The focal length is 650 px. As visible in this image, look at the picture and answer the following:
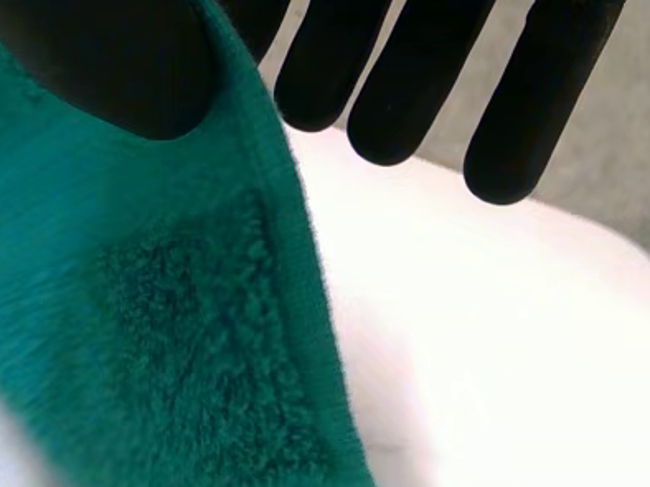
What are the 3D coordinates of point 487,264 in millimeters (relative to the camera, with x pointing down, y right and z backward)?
(13, 105, -427)

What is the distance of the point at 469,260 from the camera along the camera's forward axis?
0.423m

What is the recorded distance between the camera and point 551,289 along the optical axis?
425 mm

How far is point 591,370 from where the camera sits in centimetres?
34.8

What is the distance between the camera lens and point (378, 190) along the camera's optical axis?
0.481 m

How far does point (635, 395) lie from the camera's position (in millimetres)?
343

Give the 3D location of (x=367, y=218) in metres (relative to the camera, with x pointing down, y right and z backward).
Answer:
(-0.017, 0.027, -0.427)

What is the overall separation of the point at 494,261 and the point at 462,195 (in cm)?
12.1

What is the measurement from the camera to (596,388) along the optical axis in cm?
33.5

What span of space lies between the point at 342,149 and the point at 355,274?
216 mm

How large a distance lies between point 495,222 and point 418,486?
311 millimetres

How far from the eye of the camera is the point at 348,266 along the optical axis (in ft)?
1.171

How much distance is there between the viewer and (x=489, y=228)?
1.617 feet

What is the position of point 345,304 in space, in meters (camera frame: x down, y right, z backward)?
(0.029, 0.010, -0.321)

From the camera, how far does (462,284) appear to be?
1.265ft

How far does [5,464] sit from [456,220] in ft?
1.183

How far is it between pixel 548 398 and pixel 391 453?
105mm
